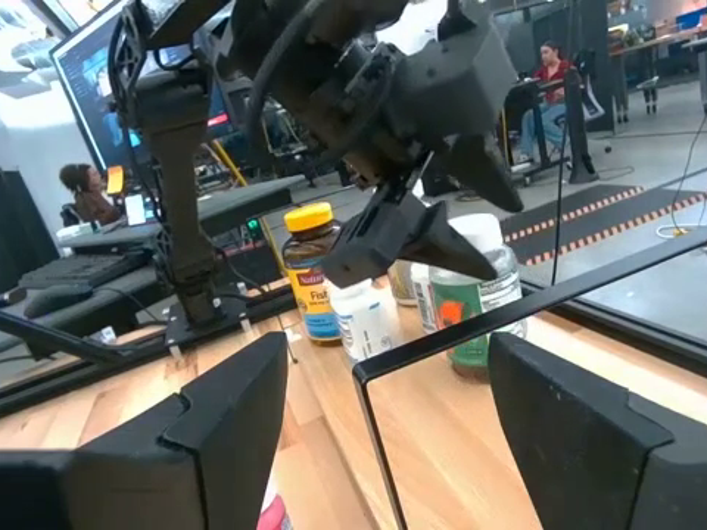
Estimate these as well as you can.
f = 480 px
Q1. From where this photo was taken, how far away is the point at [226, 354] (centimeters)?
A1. Roughly 66.3 cm

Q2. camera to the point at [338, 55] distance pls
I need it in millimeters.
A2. Roughly 255 mm

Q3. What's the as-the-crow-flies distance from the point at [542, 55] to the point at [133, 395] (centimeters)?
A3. Roughly 394.4 cm

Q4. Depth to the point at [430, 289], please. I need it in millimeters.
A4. Roughly 392 mm

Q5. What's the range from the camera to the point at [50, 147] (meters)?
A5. Roughly 4.424 m

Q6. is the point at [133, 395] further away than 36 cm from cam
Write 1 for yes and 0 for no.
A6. 1

